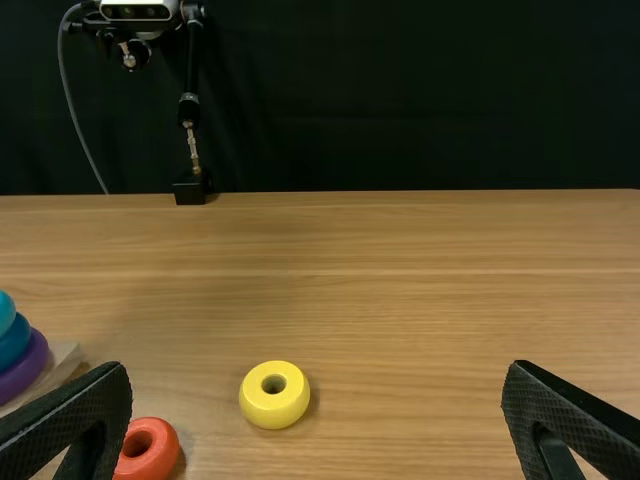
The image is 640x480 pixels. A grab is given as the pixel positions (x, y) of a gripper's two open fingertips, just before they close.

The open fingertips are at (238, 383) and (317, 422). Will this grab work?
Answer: Yes

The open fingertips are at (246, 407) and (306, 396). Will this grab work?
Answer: No

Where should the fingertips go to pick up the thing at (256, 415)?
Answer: [[226, 410], [325, 393]]

